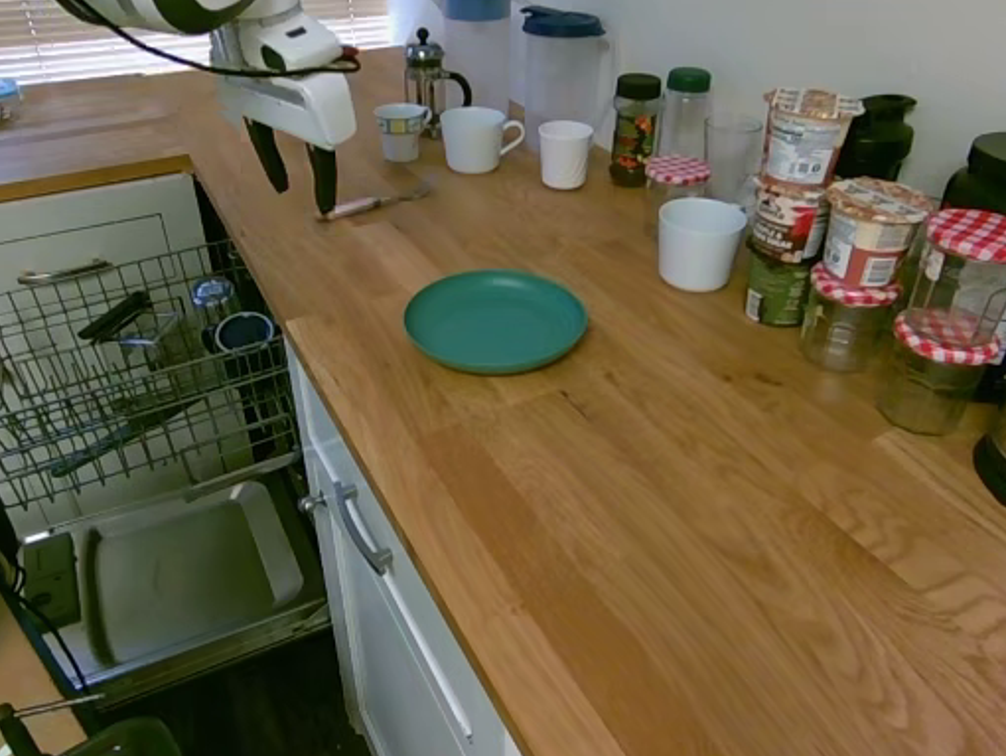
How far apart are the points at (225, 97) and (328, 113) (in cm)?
17.9
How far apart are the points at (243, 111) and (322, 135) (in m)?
0.143
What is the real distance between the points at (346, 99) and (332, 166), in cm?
9.1
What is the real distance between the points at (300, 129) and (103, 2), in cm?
19.9
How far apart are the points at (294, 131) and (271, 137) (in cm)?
9.2
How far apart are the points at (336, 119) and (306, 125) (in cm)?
3.7
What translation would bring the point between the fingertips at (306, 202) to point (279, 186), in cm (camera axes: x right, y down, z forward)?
-3.5, -2.0, 1.0
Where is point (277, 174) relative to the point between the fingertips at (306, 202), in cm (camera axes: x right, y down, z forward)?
-3.5, -3.2, 0.2
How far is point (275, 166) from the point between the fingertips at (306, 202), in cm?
5.4
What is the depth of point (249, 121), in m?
0.846
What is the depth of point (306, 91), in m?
0.716
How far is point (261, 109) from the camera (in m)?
0.801
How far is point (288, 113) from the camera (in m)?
0.769
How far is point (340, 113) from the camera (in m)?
0.743
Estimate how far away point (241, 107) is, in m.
0.827
